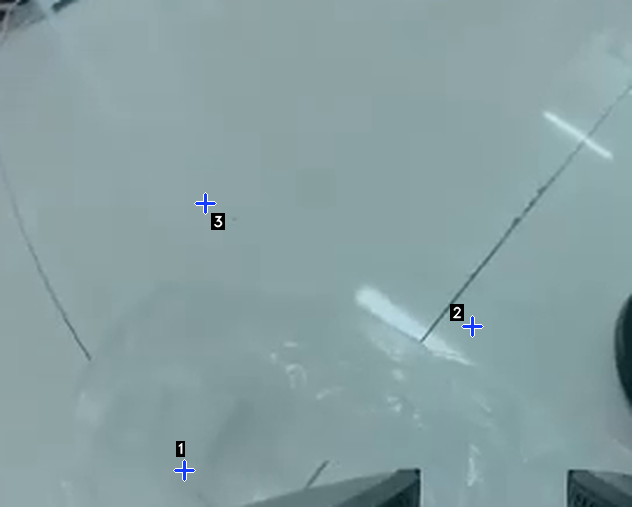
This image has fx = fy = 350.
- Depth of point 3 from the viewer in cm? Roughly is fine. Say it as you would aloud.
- thirty-seven centimetres
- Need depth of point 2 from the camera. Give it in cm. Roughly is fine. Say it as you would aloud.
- twenty-six centimetres
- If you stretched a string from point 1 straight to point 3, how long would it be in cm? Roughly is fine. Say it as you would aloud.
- twenty-three centimetres
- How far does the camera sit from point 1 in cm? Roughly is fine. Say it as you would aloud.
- twenty-five centimetres
